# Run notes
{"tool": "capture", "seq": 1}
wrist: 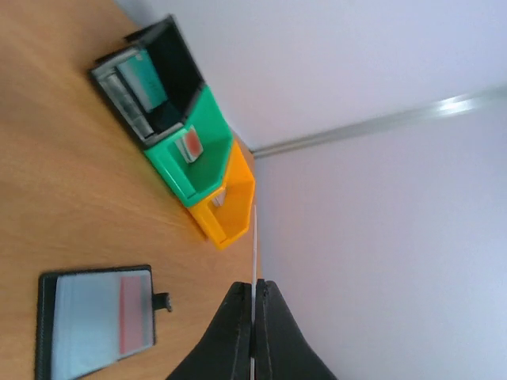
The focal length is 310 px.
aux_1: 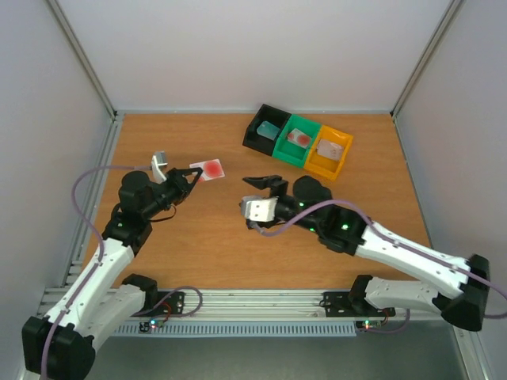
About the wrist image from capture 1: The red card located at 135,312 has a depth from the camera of three hundred seventy-six millimetres.
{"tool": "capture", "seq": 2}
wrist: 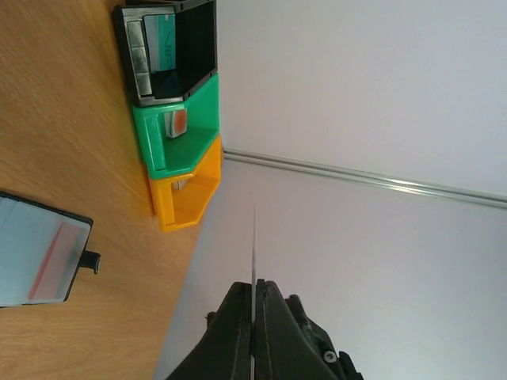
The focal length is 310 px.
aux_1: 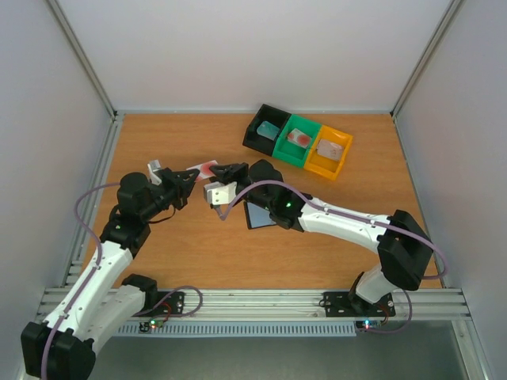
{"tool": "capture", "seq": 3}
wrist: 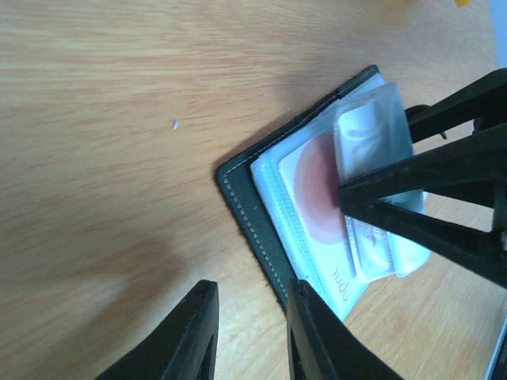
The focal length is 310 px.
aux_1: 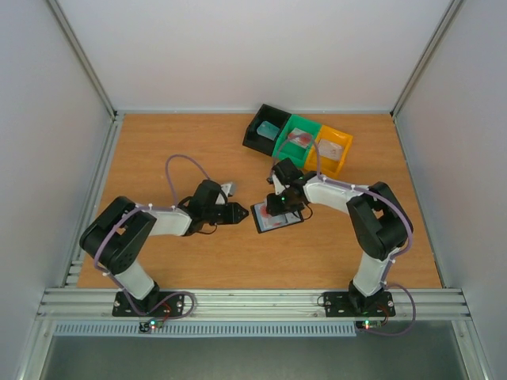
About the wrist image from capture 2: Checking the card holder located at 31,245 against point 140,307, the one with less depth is the card holder located at 31,245.
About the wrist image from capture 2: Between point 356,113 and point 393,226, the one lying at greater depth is point 393,226.
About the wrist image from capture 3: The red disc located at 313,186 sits one hundred thirty-nine millimetres from the camera.
